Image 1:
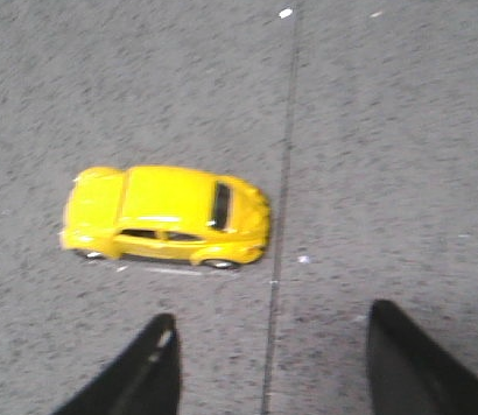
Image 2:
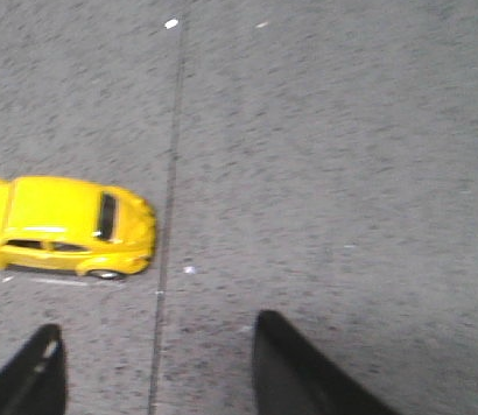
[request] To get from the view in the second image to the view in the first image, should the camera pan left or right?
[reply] Left.
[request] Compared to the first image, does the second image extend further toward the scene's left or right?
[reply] Right.
